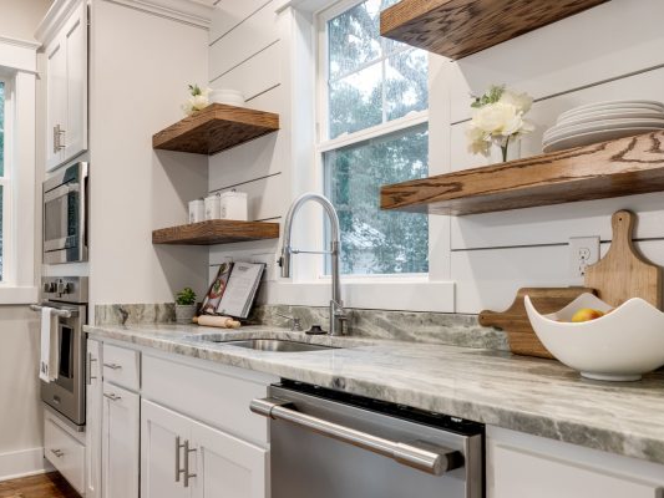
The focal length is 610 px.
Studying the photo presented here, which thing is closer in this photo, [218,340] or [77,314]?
[218,340]

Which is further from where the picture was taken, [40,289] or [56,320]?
[40,289]

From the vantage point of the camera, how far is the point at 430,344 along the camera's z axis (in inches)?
71.1

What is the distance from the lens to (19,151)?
340 centimetres

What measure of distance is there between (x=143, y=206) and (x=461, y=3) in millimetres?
1931

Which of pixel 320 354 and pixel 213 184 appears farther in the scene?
pixel 213 184

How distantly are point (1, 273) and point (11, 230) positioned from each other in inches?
9.5

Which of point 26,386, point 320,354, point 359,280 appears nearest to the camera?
point 320,354

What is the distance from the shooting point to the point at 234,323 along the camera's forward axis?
250 cm

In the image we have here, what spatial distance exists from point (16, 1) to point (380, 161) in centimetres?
255

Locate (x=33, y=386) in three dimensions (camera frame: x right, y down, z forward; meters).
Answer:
(-1.65, 0.76, 3.37)

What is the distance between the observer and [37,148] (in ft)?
11.4

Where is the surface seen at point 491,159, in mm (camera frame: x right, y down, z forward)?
(438, -245, 1682)

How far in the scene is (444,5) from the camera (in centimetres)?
146

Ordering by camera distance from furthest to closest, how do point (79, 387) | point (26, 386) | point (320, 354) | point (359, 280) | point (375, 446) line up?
point (26, 386)
point (79, 387)
point (359, 280)
point (320, 354)
point (375, 446)

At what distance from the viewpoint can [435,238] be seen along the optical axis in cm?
185

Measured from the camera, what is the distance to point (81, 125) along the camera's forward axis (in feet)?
9.34

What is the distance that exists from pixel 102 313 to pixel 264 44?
1.40m

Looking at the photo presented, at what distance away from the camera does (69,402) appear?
284cm

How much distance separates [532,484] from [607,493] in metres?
0.12

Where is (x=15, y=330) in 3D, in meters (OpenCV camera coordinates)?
(-1.74, 0.45, 3.35)

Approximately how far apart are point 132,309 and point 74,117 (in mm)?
989

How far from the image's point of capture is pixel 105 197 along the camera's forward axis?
2795 mm
